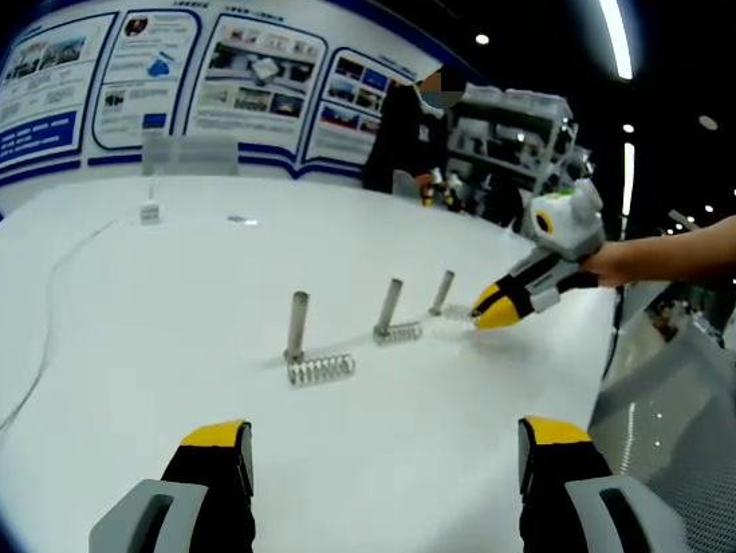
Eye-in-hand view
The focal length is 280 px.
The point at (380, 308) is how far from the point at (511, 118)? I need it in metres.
About 2.82 m.

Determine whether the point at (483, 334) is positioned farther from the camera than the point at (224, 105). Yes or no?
no

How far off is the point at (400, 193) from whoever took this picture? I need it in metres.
1.55 m from the camera.

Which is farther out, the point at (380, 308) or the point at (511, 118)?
The point at (511, 118) sits farther back.

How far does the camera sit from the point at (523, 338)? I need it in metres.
The depth is 0.35 m.

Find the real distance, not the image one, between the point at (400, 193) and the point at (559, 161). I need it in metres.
~2.01 m

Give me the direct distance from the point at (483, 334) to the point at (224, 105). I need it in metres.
Roughly 2.18 m in a straight line.

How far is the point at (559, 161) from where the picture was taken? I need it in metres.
2.23 m from the camera.

